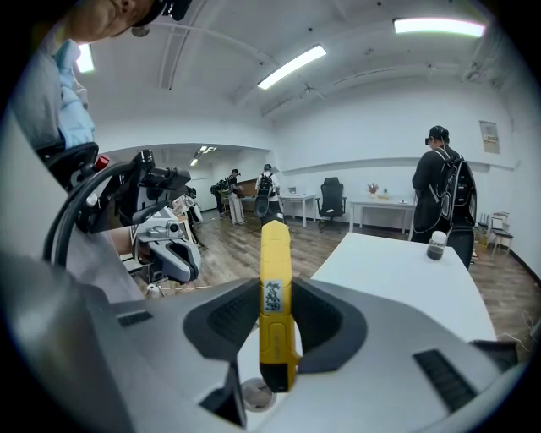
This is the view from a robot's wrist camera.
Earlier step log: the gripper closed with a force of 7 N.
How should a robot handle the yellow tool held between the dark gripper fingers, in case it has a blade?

Grip it firmly by its yellow body and keep the blade end pointed away from people.

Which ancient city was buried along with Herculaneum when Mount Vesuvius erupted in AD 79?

The Roman city of Pompeii was buried in that eruption.

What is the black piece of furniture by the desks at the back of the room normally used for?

Sitting at a desk

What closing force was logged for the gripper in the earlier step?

7 N

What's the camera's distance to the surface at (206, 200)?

The surface at (206, 200) appears at a camera distance of 5.49 metres.

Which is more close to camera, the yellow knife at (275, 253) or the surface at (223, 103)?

Of the yellow knife at (275, 253) and the surface at (223, 103), the one in front from the camera's view is the yellow knife at (275, 253).

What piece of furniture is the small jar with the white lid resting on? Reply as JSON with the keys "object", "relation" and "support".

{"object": "jar with white lid", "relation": "on", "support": "white table"}

